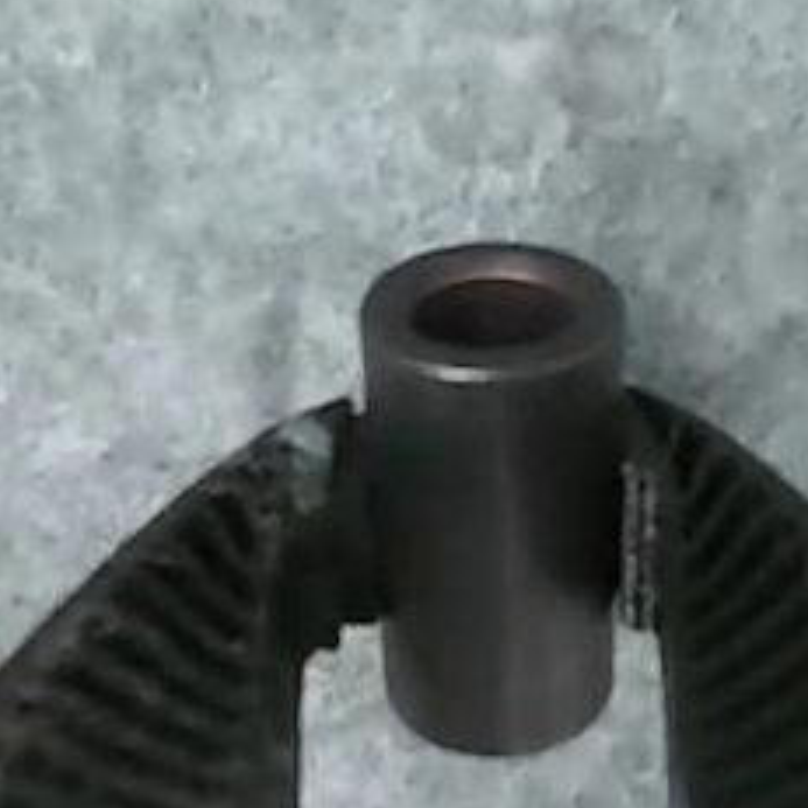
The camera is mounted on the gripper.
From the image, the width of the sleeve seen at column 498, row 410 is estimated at 1.9 centimetres.
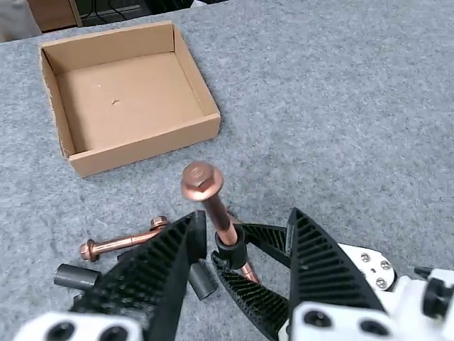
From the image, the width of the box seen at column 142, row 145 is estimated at 16.6 centimetres.
